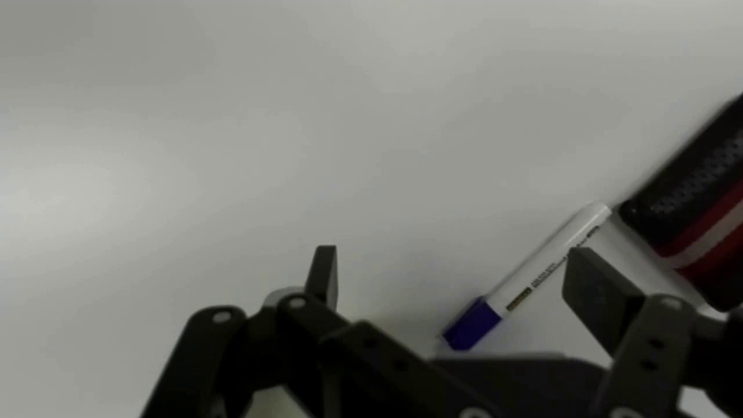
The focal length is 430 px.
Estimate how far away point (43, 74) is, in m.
0.28
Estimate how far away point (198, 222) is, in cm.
29.1
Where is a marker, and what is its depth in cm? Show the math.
Pixel: (489, 309)
Edge pixels: (448, 344), (608, 208)
Span in pixels = √((608 − 448)² + (344 − 208)²) = 210 px
Physical span ≈ 13.6 cm
Distance = focal length × physical span ÷ span in pixels = 430 × 13.6 ÷ 210 = 27.8 cm
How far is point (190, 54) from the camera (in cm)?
27.8
